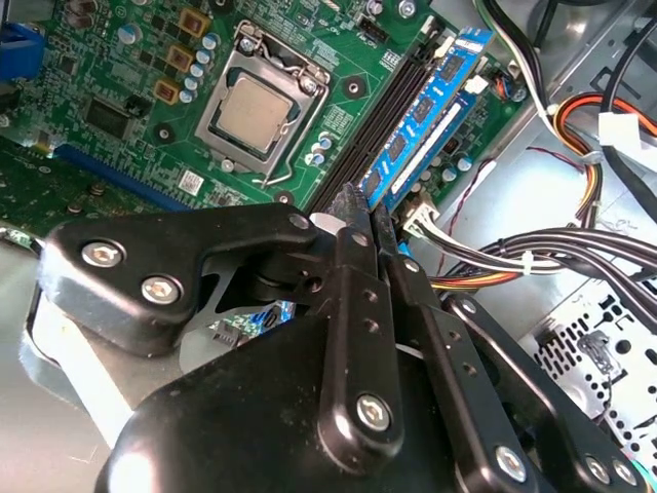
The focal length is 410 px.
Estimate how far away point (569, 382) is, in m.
0.28
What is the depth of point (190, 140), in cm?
22.2
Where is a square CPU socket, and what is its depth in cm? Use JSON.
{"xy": [254, 112], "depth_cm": 20.9}
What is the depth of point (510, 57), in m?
0.20
